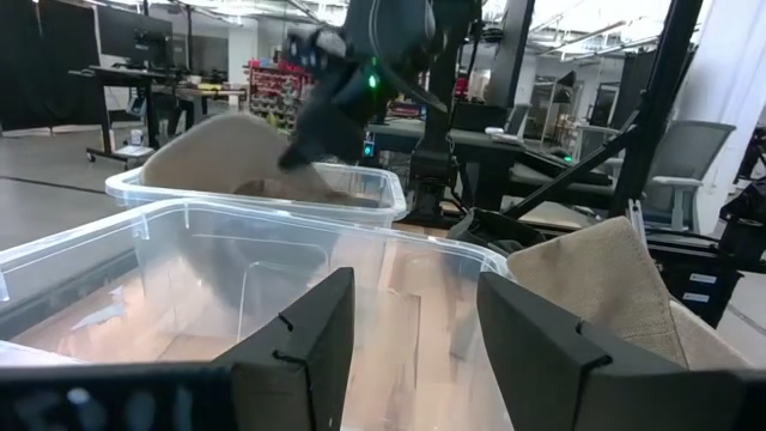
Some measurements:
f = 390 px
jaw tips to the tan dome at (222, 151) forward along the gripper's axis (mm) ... 305
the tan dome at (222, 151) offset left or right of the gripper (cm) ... 18 to the left
